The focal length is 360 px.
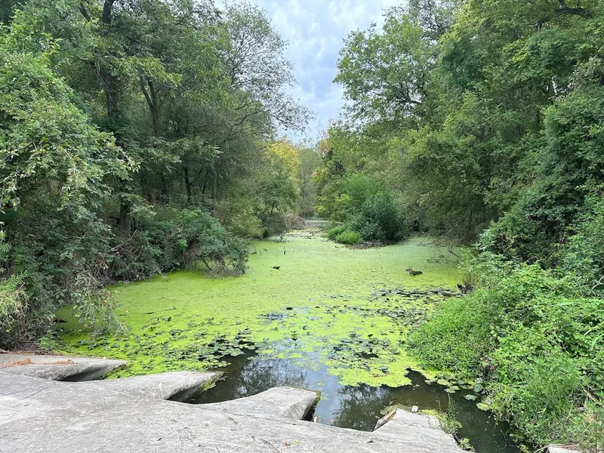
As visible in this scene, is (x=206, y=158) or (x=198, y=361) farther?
(x=206, y=158)

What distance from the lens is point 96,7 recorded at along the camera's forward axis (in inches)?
318

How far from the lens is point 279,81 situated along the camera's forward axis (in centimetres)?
1405

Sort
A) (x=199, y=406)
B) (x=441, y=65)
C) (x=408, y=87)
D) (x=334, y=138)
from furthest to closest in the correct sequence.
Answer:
(x=334, y=138)
(x=408, y=87)
(x=441, y=65)
(x=199, y=406)

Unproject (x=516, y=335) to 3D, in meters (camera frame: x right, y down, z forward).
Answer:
(2.06, 1.05, 3.45)

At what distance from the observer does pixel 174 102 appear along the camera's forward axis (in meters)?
11.2

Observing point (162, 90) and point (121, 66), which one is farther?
point (162, 90)

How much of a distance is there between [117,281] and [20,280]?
384 cm

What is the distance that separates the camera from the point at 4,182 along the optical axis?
3.80 m

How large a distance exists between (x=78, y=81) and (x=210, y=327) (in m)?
7.29

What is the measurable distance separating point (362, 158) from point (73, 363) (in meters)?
17.9

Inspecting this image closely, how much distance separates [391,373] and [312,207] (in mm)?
29234

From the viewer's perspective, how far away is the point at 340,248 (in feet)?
49.5

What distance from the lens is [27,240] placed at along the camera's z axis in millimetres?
4668

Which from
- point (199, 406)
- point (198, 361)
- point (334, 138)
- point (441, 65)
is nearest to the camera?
point (199, 406)

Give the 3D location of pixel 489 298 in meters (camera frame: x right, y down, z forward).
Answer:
(2.14, 0.82, 4.10)

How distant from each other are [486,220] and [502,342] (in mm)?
6719

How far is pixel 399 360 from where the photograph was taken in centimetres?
424

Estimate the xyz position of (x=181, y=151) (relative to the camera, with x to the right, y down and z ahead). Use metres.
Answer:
(-3.27, -2.04, 9.75)

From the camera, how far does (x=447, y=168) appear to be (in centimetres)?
871

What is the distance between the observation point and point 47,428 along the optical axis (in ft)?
6.93

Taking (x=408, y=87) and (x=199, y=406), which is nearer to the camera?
(x=199, y=406)

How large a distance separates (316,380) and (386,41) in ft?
47.0
